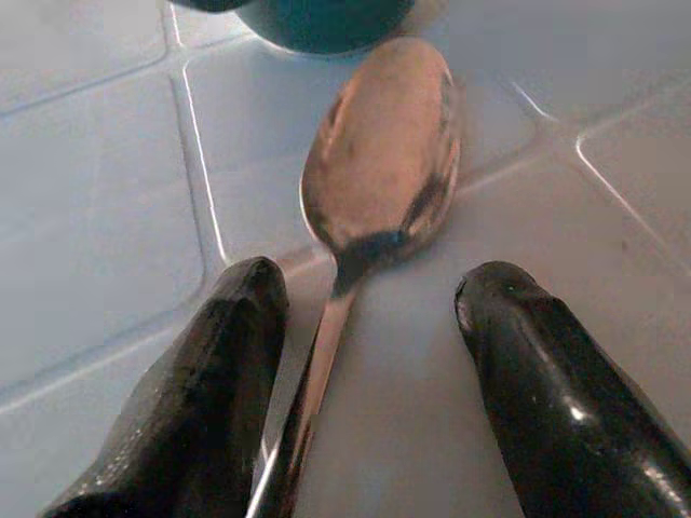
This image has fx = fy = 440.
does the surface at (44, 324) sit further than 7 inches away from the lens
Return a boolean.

False

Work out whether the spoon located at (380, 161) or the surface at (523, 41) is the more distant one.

The surface at (523, 41)

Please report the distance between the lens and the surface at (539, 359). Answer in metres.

0.066 metres

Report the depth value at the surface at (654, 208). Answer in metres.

0.113 metres

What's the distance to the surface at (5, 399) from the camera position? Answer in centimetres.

9.9 centimetres

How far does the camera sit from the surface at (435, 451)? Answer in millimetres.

87 millimetres

